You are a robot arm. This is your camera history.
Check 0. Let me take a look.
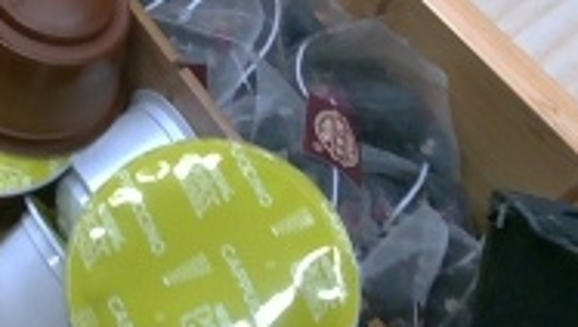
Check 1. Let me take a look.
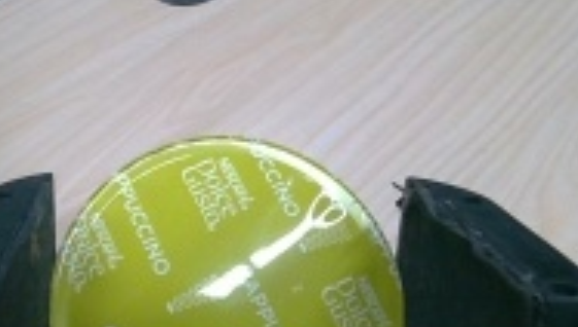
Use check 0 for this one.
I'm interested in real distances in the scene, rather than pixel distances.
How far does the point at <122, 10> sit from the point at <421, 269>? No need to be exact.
9 centimetres
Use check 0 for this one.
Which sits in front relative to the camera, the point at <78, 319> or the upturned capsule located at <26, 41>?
the point at <78, 319>
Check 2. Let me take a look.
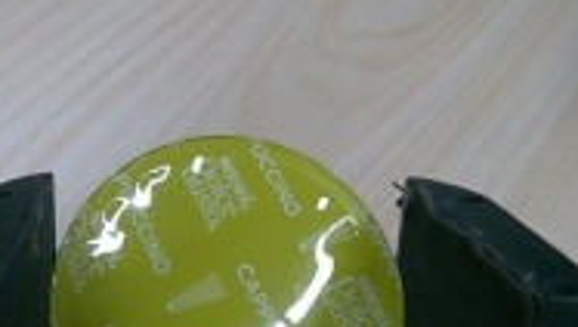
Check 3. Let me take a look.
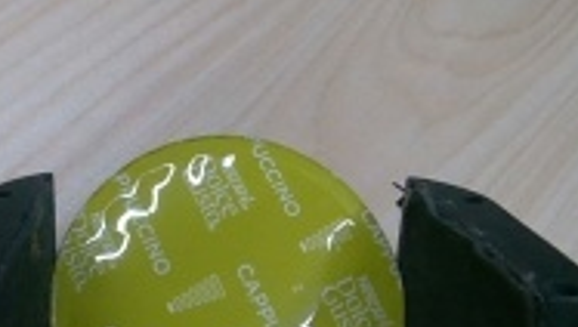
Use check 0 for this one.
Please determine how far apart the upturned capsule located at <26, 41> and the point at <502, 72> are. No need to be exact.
11 centimetres
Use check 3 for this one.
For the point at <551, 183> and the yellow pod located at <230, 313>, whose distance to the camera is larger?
the point at <551, 183>
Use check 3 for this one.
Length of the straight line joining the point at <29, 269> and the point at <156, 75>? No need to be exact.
9 centimetres
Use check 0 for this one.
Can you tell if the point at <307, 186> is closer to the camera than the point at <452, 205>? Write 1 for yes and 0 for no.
1
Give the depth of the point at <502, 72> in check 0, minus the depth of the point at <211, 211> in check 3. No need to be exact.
8 centimetres
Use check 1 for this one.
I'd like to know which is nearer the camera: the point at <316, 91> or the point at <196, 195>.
the point at <196, 195>
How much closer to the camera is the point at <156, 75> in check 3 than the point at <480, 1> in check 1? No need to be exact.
28 centimetres
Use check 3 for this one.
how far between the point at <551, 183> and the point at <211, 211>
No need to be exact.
12 centimetres
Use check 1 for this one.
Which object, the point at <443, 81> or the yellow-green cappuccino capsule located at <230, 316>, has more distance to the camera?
the point at <443, 81>
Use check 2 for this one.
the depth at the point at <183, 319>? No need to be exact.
9 centimetres
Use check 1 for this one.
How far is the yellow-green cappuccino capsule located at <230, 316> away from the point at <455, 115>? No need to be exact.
31 centimetres
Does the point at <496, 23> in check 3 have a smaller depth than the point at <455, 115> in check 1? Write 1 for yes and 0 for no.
1
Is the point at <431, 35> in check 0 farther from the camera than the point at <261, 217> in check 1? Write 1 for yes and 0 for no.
1
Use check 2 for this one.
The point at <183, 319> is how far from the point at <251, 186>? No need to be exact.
2 centimetres
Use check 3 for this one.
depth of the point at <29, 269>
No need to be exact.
8 centimetres
